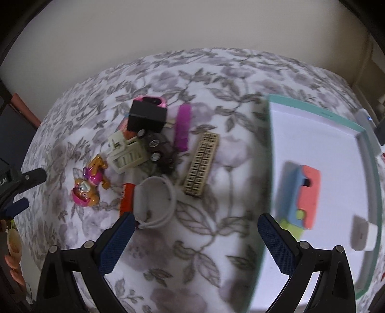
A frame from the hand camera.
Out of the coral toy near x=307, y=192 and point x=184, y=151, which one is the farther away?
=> point x=184, y=151
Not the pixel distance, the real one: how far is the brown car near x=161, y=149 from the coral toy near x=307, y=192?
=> Looks like 168 millimeters.
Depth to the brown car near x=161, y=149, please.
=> Roughly 160 millimeters.
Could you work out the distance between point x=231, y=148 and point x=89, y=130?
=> Just about 280 millimeters.
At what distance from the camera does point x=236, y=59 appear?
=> 268 millimeters from the camera.
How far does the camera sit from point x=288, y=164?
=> The depth is 158 millimeters.
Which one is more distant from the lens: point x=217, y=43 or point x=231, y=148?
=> Point x=217, y=43 is the farther one.
